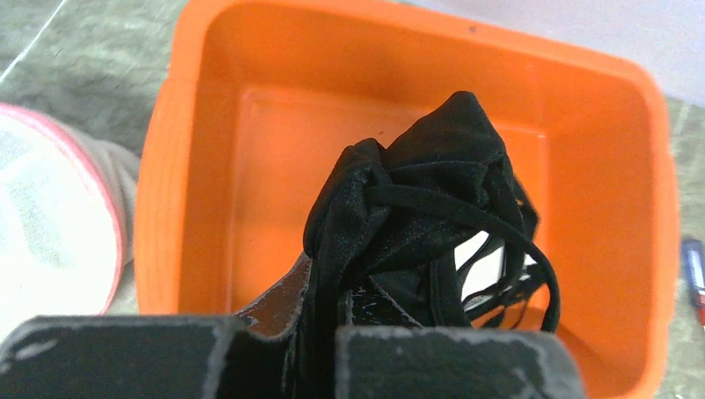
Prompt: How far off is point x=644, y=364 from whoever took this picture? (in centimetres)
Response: It's about 29.9 cm away.

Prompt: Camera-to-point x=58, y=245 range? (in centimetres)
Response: Estimated at 19.2 cm.

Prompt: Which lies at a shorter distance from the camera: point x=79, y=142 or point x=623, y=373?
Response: Point x=79, y=142, by the look of it.

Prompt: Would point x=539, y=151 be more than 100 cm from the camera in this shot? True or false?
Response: false

